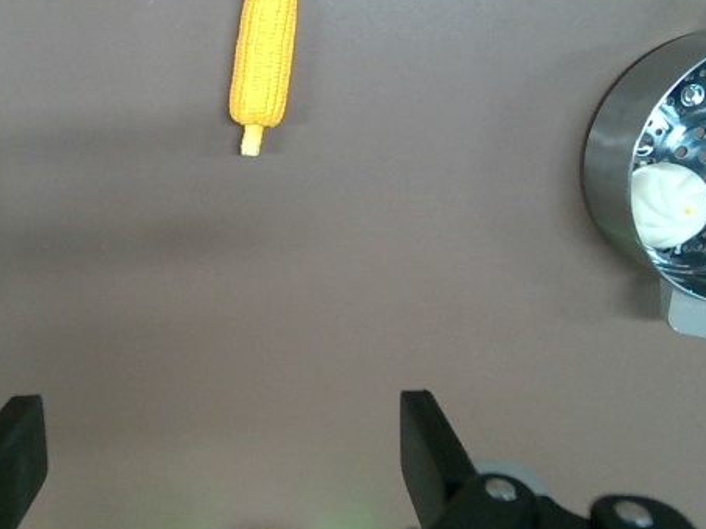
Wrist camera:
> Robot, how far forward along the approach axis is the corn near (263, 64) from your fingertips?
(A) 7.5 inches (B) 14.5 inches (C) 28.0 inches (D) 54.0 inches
B
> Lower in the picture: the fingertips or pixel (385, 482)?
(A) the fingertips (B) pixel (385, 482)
B
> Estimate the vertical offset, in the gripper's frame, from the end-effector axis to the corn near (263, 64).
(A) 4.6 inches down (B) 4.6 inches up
B
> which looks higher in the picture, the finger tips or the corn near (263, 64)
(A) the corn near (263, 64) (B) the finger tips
A
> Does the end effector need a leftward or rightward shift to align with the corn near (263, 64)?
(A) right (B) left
A
